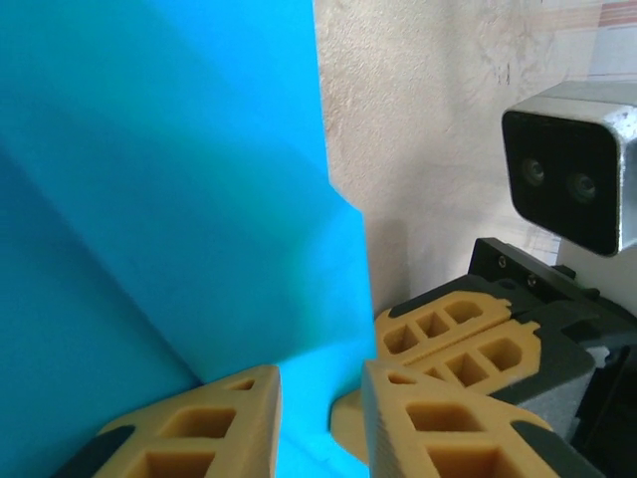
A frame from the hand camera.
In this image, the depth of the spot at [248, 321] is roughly 8.5 cm.
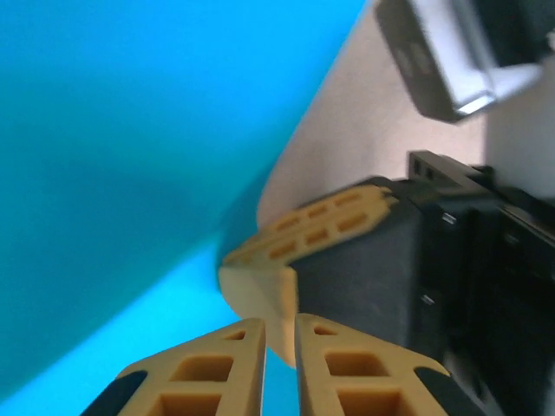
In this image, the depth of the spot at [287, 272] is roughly 9.5 cm.
